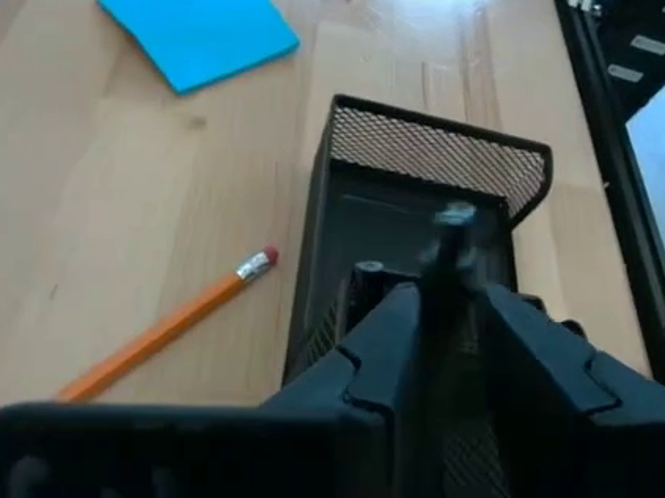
Query: To grab the orange pencil near 173,324, should the gripper head right or left in the camera's view?
Result: Left.
Query: Drawing a vertical divider line midway between the black pen near 444,253 and the orange pencil near 173,324, which side of it is the orange pencil near 173,324 on, left or right?
Result: Left.
